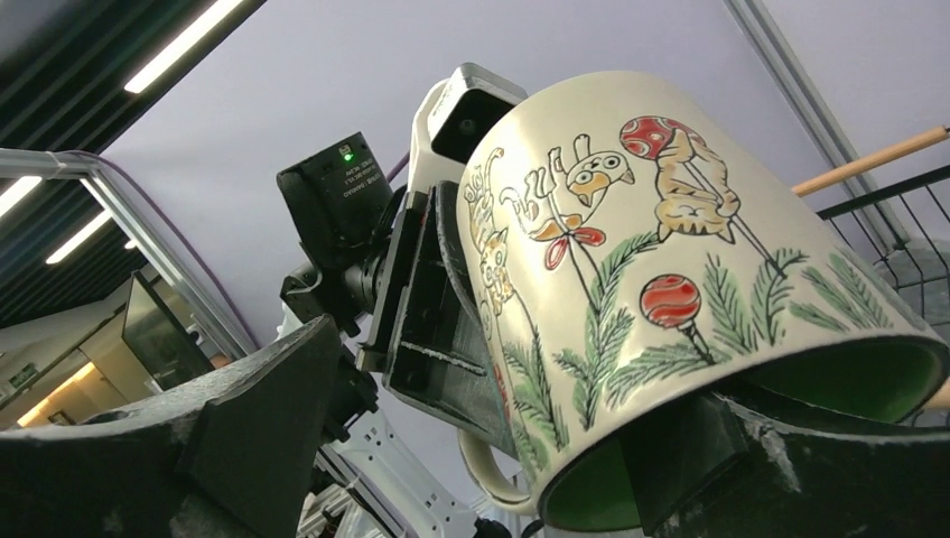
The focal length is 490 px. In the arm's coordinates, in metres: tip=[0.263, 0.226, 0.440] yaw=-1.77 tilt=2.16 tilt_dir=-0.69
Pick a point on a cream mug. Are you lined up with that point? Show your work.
Cream mug: at (664, 277)
Going straight down, the gripper lands at: (471, 330)
Gap right in the image ≈ 0.048 m
Gap up in the image ≈ -0.043 m, after correcting for the viewing angle (in raw pixels, the point is above the landing spot)
Image right, in the arm's axes = (cos(yaw), sin(yaw)) = (cos(-1.77), sin(-1.77)) = (-0.198, -0.980)
Image up, in the arm's axes = (-sin(yaw), cos(yaw)) = (0.980, -0.198)
Move = gap right · image right + gap up · image up = 0.048 · (-0.198, -0.980) + (-0.043) · (0.980, -0.198) = (-0.052, -0.039) m
Goal = tip + move = (0.263, 0.226) + (-0.052, -0.039) = (0.211, 0.187) m
Distance to move = √((-0.052)² + (-0.039)²) = 0.065 m
Lined up (within 0.02 m)? 0.065 ≥ 0.02, so no
